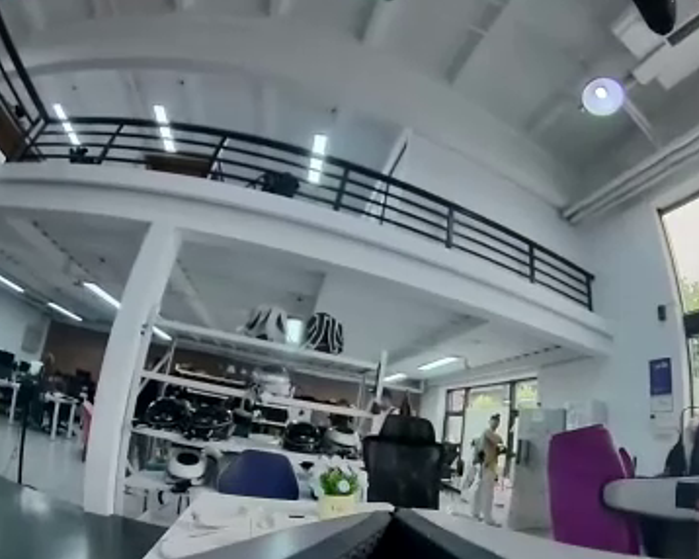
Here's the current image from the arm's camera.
[request] Looking at this photo, is the spot at (x=325, y=473) farther from the camera than the spot at (x=522, y=387)? Reply YES or NO.
[reply] NO
[request] So how far away from us is the spot at (x=643, y=430) in this picture? Round it. Reply in plain English.
[reply] Roughly 211 cm.
[request] Is the separation between the spot at (x=522, y=180) and the camera under 200 cm? Reply YES or NO.
[reply] NO
